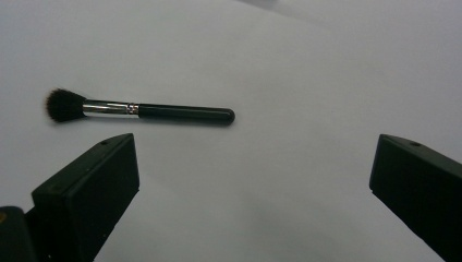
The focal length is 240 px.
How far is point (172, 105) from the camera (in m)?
0.18
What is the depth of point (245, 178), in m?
0.17
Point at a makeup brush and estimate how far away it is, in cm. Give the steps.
Location: (70, 106)
Edges: (46, 105), (207, 107)
Span in pixels = sqrt((207 - 46)**2 + (107 - 105)**2) = 161 px
Physical span ~ 12.5 cm
Depth = focal length * physical span / span in pixels = 240 * 12.5 / 161 = 18.6 cm
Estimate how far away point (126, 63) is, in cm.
22.2
